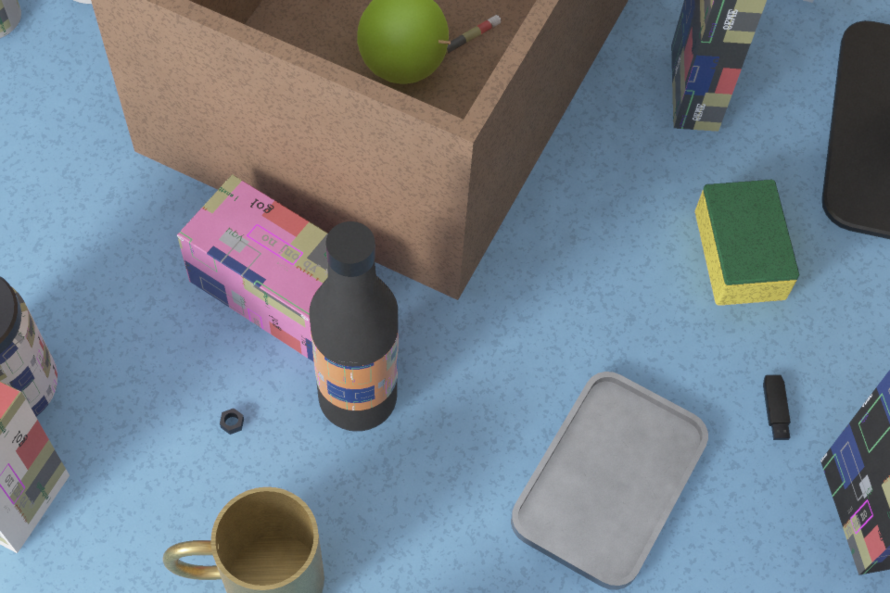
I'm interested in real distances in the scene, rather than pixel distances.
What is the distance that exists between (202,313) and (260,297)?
0.078 meters

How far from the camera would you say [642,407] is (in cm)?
105.2

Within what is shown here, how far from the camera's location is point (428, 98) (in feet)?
3.869

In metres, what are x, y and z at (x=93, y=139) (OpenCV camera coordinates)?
(-0.293, -0.131, 1.151)

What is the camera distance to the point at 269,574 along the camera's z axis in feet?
3.214

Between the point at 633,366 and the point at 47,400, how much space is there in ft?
1.458

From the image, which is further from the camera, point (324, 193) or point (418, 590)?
point (324, 193)

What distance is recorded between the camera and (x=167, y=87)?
103.0cm

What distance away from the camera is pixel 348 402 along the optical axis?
99.0 cm

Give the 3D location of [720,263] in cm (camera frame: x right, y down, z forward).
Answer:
(21.4, -2.6, 107.3)

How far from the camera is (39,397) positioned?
101.2cm

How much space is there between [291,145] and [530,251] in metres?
0.222

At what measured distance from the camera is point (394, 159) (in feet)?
3.156

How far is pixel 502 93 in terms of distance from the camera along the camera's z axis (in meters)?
0.918

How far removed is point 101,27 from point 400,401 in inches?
13.88

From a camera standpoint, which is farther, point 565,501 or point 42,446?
point 565,501

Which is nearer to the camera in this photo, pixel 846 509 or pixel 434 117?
pixel 434 117
